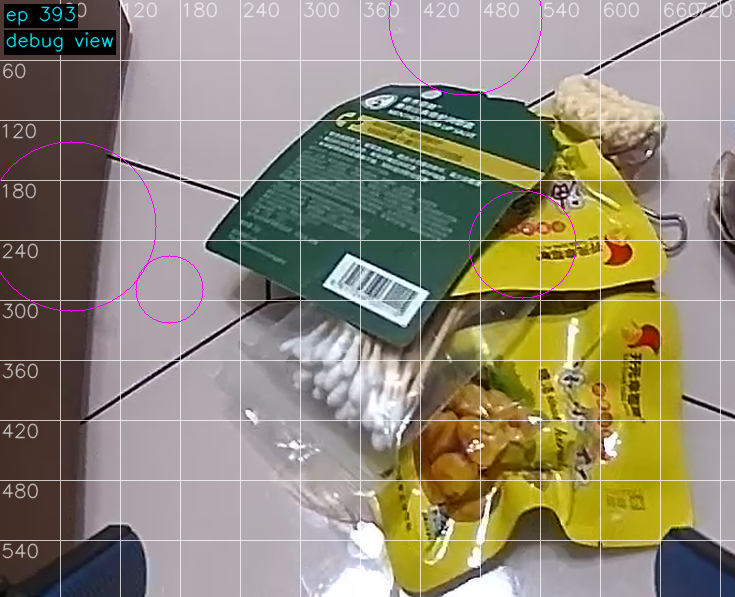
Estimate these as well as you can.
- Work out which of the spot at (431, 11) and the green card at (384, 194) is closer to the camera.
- the green card at (384, 194)
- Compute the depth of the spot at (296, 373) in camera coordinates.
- approx. 24.9 cm
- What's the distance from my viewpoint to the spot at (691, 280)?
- approx. 28.1 cm
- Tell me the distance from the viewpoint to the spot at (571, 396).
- approx. 24.3 cm
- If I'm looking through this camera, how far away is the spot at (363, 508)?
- approx. 25.1 cm
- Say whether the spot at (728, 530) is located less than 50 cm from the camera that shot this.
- yes
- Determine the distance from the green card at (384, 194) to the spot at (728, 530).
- approx. 16.0 cm
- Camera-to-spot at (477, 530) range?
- approx. 22.9 cm
